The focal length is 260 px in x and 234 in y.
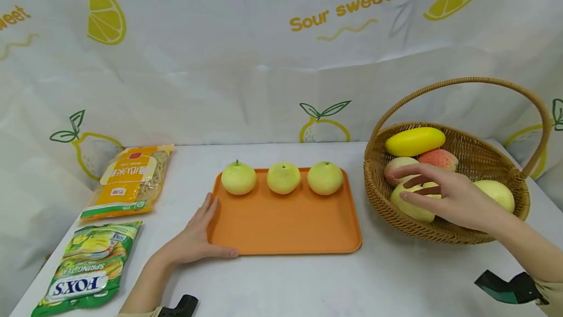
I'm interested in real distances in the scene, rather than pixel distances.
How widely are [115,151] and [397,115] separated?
0.739 m

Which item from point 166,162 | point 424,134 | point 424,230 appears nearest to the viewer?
point 424,230

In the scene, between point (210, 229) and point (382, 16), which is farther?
point (210, 229)

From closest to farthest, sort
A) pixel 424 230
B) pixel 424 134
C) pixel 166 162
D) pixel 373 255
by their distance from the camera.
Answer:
1. pixel 424 230
2. pixel 373 255
3. pixel 424 134
4. pixel 166 162

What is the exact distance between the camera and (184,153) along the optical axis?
668 millimetres

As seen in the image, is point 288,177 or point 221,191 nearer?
point 288,177

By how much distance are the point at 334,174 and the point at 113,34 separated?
49.7cm

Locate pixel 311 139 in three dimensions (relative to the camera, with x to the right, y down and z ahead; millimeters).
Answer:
(81, -55, 678)

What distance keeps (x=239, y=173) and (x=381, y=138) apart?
31.0cm

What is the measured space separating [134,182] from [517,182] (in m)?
0.742

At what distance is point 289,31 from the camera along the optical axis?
434mm

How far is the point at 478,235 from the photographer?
1.169 feet

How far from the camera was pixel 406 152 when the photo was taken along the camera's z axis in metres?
0.545

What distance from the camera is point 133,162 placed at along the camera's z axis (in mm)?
620

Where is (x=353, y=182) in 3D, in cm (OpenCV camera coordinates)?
(16.3, 5.9, 58.0)

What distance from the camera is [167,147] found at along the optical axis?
667 millimetres

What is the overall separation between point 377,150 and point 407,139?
69mm

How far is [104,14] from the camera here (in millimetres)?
417

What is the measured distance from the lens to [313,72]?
0.497 metres

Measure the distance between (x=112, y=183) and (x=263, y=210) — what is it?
346 millimetres

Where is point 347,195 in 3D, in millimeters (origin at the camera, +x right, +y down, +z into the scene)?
(143, 87, 556)

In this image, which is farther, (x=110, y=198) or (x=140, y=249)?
(x=110, y=198)

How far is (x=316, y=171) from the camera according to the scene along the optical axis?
52.9 cm
